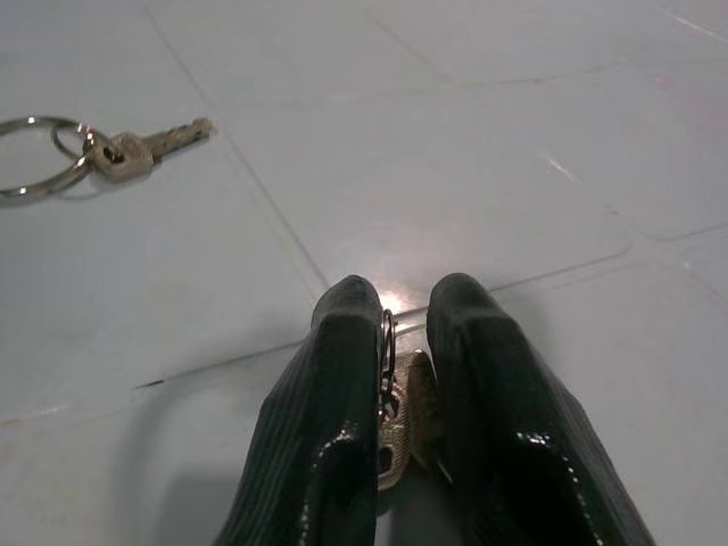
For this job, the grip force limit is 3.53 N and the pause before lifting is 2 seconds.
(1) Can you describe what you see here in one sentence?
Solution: Two dark, ridged gripper fingers reach over a pale surface marked with lines, with keys between them and another key on a metal ring off to the left.
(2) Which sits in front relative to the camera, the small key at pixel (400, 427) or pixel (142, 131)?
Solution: the small key at pixel (400, 427)
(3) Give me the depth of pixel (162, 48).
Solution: 0.213 metres
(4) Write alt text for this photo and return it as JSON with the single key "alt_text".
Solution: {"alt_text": "Two dark gripper fingers over keys on a pale, lined surface, with another key on a metal ring at the left."}
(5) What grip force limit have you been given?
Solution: The grip force limit is 3.53 N.
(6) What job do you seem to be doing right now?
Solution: I seem to be picking up or placing keys.
